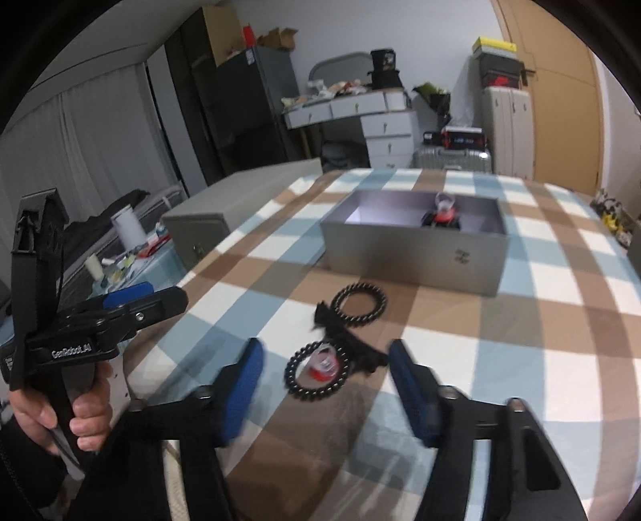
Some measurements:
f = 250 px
<question>Camera-to-spot at <183, 213> range, in m? Digits only.</question>
<answer>0.562</answer>
<question>Work out how far the spot at <232, 477> is from the camera's viewpoint. [m] Digits only.</question>
<answer>0.120</answer>
<question>How far away from the viewer does the spot at <469, 97> sit, in m? Digits only.</question>
<answer>1.283</answer>
<question>Report the depth value at the spot at <518, 315>. [m] Digits only.</question>
<answer>0.172</answer>
<question>How far is the spot at <287, 143> from me, looking through this camera, in m? Digits only.</question>
<answer>1.830</answer>
